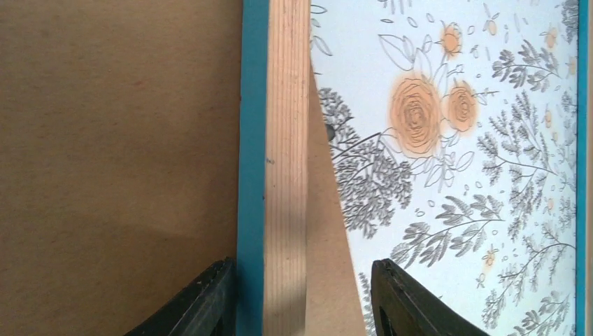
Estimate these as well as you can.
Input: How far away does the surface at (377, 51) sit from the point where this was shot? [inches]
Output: 5.5 inches
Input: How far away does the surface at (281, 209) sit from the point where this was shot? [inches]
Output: 3.4 inches
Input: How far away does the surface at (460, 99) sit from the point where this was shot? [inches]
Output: 6.9 inches
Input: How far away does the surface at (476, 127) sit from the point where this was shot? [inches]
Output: 7.2 inches
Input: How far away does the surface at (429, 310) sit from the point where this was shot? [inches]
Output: 2.4 inches
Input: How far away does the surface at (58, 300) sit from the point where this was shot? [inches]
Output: 3.0 inches
